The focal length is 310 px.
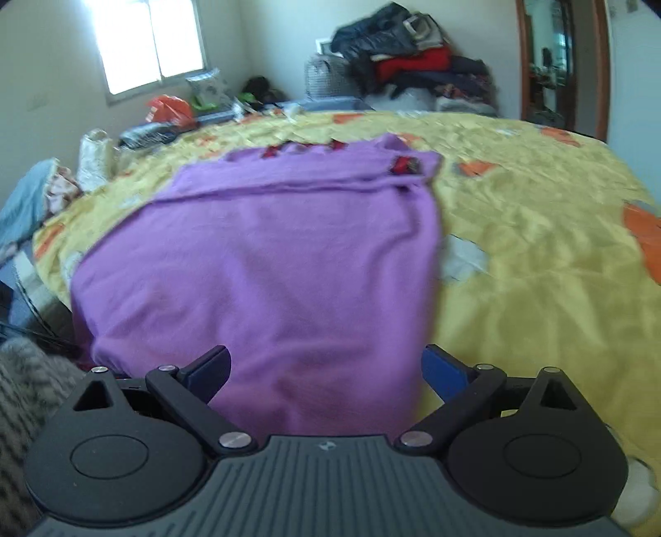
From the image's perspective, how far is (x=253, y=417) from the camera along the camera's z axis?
144mm

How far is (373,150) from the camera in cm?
44.4

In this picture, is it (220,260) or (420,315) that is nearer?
(420,315)

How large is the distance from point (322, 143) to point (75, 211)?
0.624 m

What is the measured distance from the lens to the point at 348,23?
2.001 meters

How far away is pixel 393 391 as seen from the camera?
151 mm

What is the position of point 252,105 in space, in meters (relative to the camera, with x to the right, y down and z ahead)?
(-0.340, -0.773, 1.205)

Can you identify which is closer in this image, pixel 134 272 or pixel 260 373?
pixel 260 373

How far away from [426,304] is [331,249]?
0.340 ft

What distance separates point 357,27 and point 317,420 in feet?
8.371

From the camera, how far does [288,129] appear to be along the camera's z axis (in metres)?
0.758

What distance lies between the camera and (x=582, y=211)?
0.257m

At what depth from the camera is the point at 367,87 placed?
6.112ft

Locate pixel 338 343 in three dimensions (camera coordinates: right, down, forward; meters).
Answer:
(0.006, 0.039, 0.181)

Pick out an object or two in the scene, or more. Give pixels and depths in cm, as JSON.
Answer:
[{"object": "bed", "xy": [537, 255], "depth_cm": 21.3}, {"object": "purple garment", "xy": [265, 264], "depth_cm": 26.3}]

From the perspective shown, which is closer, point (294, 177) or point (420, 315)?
point (420, 315)

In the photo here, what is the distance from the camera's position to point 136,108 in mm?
1856

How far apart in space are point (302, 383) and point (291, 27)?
3.259 m
